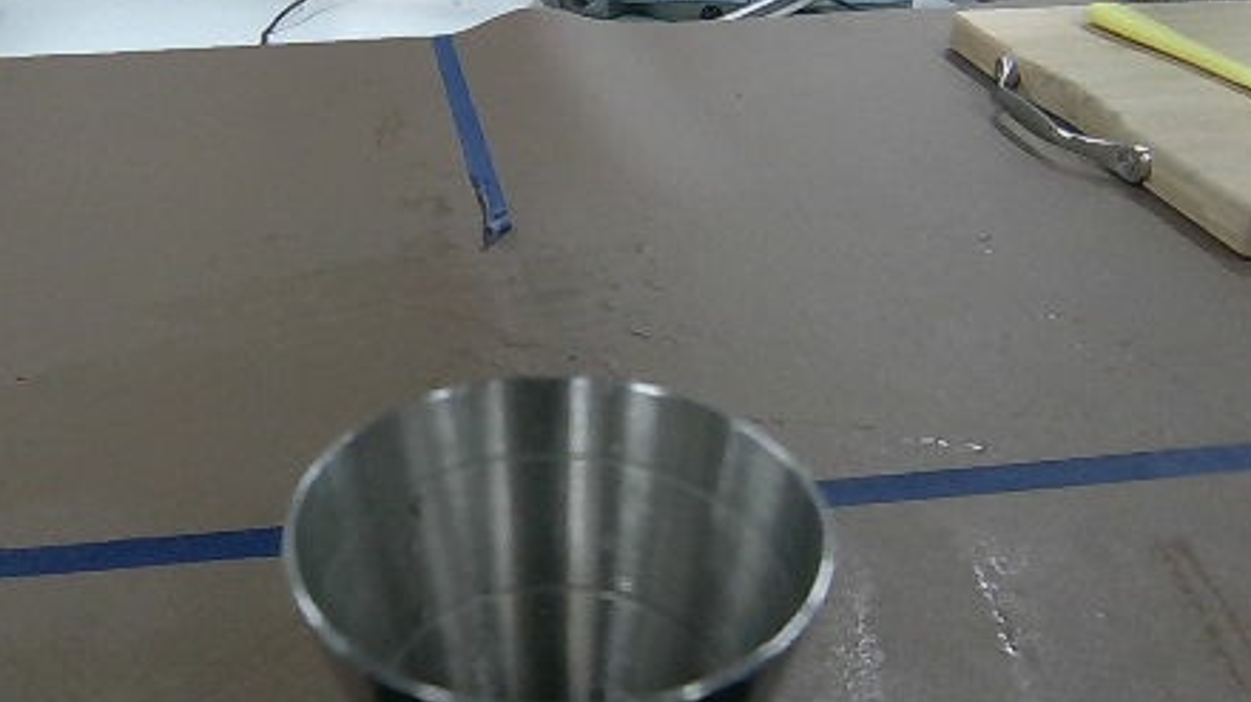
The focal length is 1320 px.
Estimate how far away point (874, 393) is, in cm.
35.1
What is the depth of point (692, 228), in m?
0.45
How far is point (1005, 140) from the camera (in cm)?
51.3
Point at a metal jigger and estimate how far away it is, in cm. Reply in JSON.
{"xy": [558, 578], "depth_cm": 16.5}
